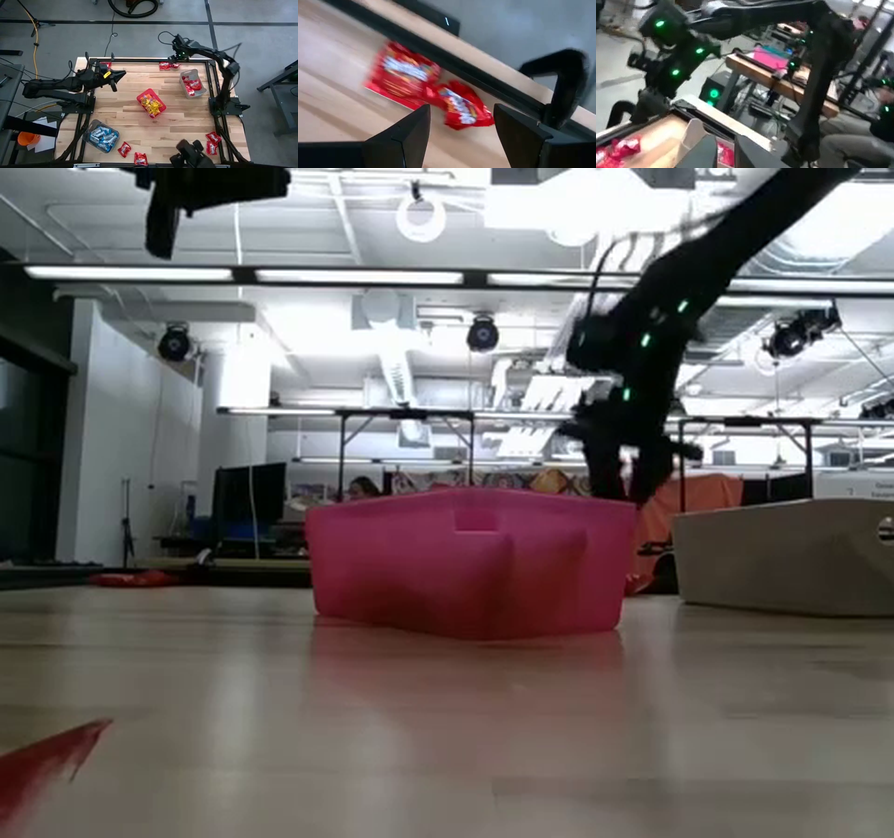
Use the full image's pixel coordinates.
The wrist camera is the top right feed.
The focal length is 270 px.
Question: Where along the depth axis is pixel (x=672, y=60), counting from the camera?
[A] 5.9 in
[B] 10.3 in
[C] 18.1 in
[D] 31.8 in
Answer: [C]

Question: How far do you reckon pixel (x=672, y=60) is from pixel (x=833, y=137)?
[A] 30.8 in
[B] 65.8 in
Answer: [B]

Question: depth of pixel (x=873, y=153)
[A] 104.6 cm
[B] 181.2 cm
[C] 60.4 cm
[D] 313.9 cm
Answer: [B]

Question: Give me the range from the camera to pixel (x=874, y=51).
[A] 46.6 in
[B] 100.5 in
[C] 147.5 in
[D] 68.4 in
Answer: [D]

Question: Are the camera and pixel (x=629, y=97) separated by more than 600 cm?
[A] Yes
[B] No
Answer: [B]

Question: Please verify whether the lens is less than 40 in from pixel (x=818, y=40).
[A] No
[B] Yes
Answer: [B]

